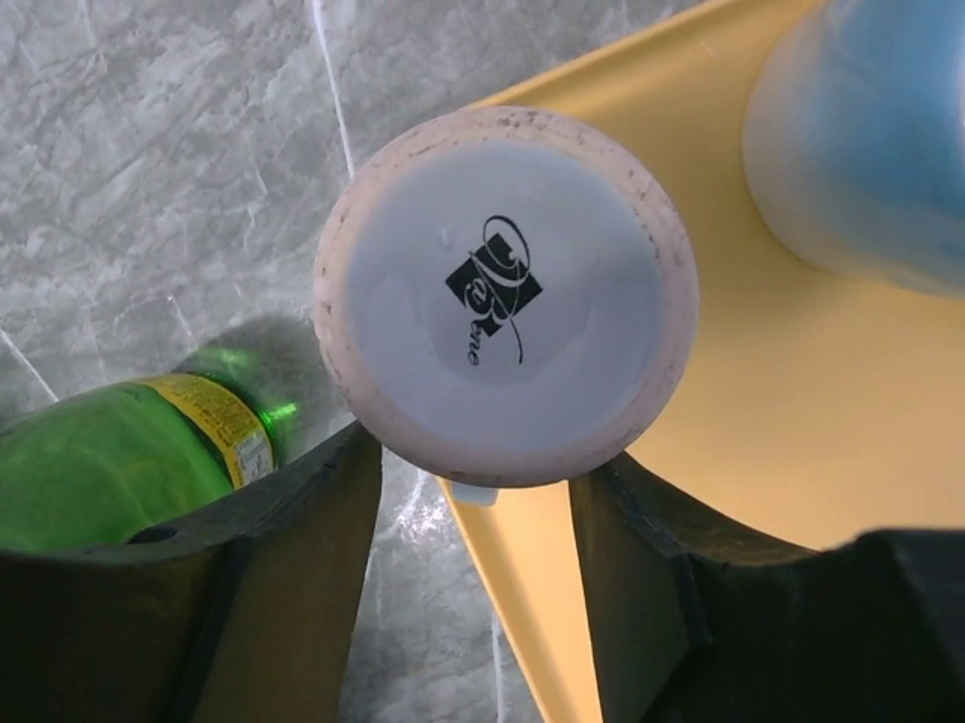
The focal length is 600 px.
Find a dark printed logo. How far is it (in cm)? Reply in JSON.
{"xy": [493, 285], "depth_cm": 10.3}
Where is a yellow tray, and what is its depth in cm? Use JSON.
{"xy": [811, 420], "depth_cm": 19.7}
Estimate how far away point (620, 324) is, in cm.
10.1
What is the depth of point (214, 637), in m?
0.062
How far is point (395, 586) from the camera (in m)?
0.229
